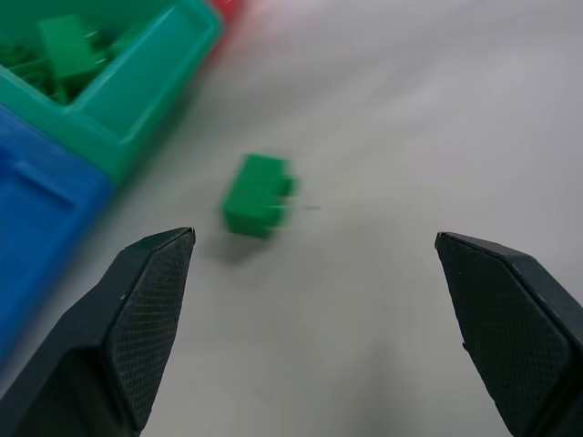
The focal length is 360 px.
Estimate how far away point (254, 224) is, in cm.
14.1
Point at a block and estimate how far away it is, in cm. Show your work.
Location: (257, 194)
Endpoints: (244, 235), (273, 157)
Size in pixels = √((273 - 244)² + (235 - 157)²) = 83 px
True size ≈ 3.6 cm
Depth = focal length × true size / size in pixels = 360 × 3.6 / 83 = 15.6 cm
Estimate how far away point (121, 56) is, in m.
0.151
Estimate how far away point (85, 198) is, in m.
0.137
